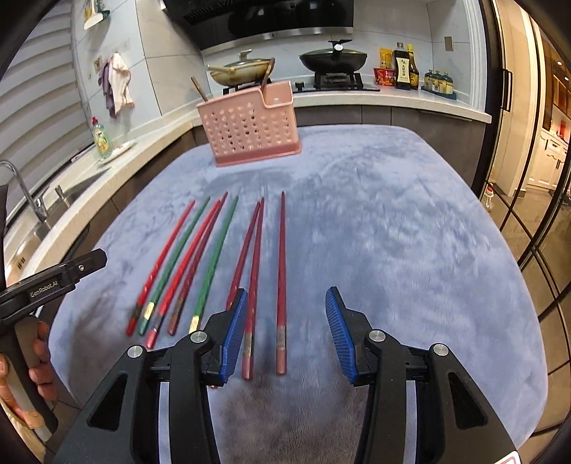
Distance between the maroon chopstick near (282,271) and the spot at pixel (266,286) please
I need it in cm. Round it. Just the number. 2
So which is further, the maroon chopstick near (282,271) or the spot at pixel (390,209)? spot at pixel (390,209)
What's the distance to the spot at pixel (333,105) from the camera position (cm)? Round it. Just the number. 69
